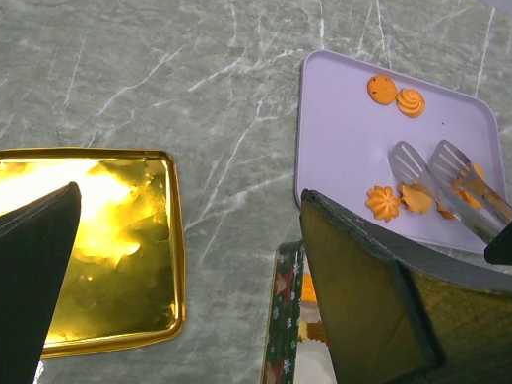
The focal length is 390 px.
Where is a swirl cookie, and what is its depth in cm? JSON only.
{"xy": [410, 102], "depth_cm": 50.5}
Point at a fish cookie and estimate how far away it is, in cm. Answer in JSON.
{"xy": [381, 88], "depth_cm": 50.3}
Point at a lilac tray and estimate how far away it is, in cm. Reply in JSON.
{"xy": [349, 133], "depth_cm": 47.2}
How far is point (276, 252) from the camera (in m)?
0.401
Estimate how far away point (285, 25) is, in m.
0.498
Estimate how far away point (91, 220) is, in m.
0.358
